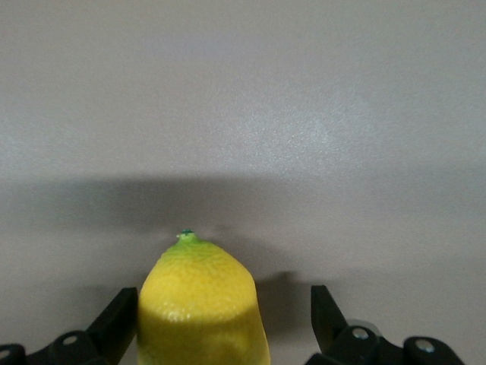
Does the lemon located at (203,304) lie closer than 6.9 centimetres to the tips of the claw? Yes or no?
yes
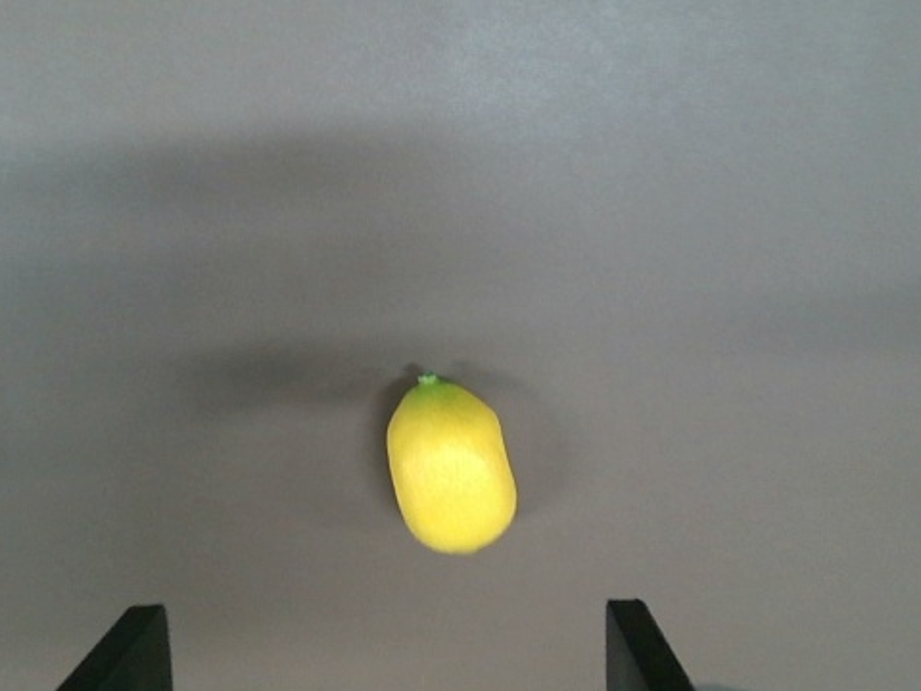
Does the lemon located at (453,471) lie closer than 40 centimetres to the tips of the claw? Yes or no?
yes
